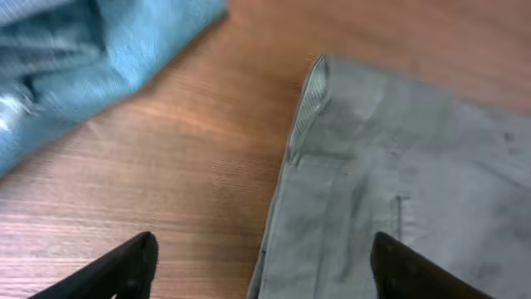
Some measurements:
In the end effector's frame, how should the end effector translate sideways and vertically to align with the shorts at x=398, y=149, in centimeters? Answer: Right by 11.3cm / down by 2.8cm.
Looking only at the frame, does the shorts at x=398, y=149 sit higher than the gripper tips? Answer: Yes.
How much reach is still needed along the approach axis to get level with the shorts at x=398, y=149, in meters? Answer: Approximately 0.135m.
